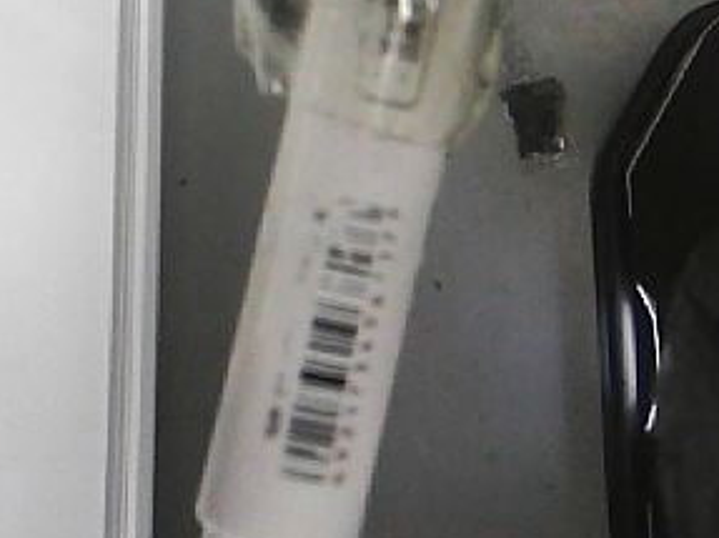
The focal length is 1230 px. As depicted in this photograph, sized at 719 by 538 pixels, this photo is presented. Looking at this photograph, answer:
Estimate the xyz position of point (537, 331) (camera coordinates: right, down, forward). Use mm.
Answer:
(152, 52, 1077)

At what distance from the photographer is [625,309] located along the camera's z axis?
3.263 ft

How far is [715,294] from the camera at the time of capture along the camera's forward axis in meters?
0.11

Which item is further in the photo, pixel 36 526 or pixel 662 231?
pixel 662 231

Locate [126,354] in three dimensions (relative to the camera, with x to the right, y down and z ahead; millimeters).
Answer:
(-72, 26, 384)

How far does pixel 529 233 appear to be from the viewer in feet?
3.54

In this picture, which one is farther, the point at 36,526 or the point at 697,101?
the point at 697,101

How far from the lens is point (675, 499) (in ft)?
0.37

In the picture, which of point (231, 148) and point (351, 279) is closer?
point (351, 279)

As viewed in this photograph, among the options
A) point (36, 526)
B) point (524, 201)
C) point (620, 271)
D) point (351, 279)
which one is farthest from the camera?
point (524, 201)

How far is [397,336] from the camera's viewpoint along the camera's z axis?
11.2cm

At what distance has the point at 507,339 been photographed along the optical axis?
107.9 cm

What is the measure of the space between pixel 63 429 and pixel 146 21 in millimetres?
129

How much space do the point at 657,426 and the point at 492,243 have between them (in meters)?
0.97

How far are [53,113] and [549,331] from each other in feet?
2.50

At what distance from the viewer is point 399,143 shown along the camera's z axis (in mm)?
107

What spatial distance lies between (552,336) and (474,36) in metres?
0.98

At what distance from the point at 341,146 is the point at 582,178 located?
0.99m

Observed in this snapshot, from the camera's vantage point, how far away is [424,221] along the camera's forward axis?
11.2cm

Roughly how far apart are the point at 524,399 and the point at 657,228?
0.676ft

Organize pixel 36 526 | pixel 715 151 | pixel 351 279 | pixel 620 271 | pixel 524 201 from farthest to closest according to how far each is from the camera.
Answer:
pixel 524 201 > pixel 620 271 > pixel 715 151 > pixel 36 526 > pixel 351 279

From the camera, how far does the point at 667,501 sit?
4.67 inches

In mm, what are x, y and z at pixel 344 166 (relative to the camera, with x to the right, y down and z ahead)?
(-1, -9, 107)
